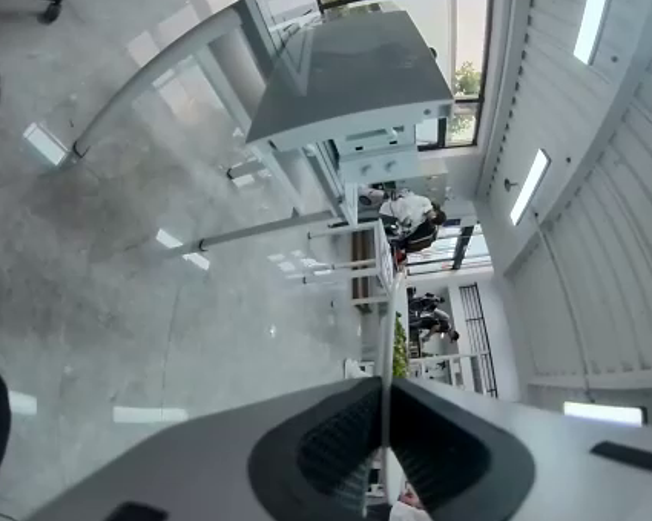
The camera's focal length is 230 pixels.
<question>How far is the spot at pixel column 195, row 408 from where the picture was taken? Tell me briefly.</question>
<answer>Depth: 0.80 m.</answer>
<question>Compute the depth of the spot at pixel column 487, row 137 in camera coordinates. Tell me briefly.</question>
<answer>Roughly 2.77 m from the viewpoint.</answer>
<question>Depth check: is the spot at pixel column 292, row 275 in front of the spot at pixel column 368, row 357 from the camera's point of view? Write 1 for yes and 0 for no.</question>
<answer>1</answer>
<question>The spot at pixel column 356, row 373 — depth? Tell me briefly.</question>
<answer>The spot at pixel column 356, row 373 sits about 2.58 m away.</answer>
<question>Estimate the real-world distance between the spot at pixel column 557, row 359 and the spot at pixel column 522, row 85. Tell me briefly.</question>
<answer>Estimated: 3.45 m.</answer>
